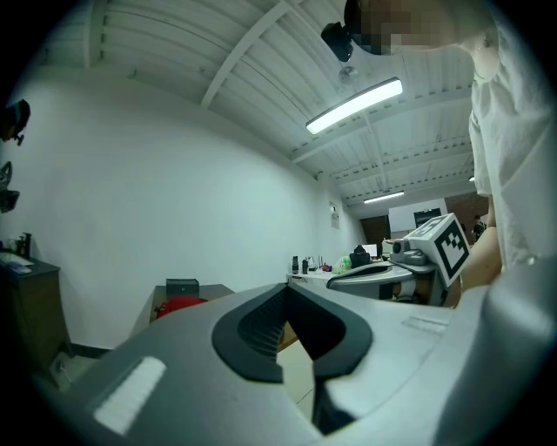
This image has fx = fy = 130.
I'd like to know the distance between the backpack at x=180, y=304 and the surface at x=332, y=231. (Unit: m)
Around 2.86 meters.
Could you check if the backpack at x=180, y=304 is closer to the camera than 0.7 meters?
Yes.
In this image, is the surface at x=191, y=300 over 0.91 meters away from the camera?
No.
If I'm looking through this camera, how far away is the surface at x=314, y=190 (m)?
Around 2.96 meters.
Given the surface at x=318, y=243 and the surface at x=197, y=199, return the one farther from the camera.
The surface at x=318, y=243.
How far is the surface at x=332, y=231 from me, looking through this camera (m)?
Around 2.81 meters.
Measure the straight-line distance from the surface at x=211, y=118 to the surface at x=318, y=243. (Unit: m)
Around 2.83 meters.
